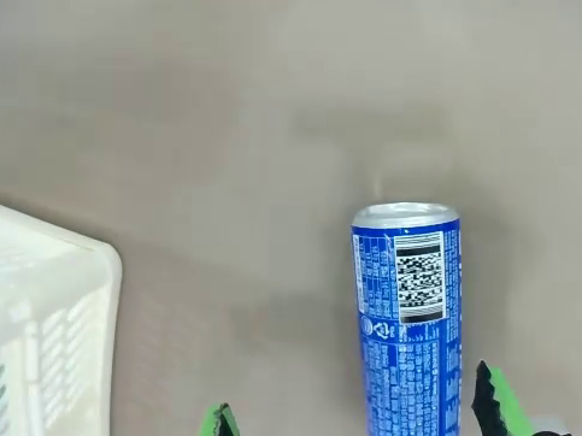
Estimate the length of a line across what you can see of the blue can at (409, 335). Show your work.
Actual size: about 4.8 cm
Edge pixels: (359, 339), (460, 332)
Apparent size = sqrt((460 - 359)^2 + (339 - 332)^2) = 101 px
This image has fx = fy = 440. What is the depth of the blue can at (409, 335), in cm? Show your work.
Depth = focal length * actual size / apparent size = 440 * 4.8 / 101 = 20.9 cm
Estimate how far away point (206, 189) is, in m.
0.235
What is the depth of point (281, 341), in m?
0.254
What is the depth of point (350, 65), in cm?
21.2
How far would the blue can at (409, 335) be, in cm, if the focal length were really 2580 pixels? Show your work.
Depth = focal length * actual size / apparent size = 2580 * 4.8 / 101 = 122.6 cm
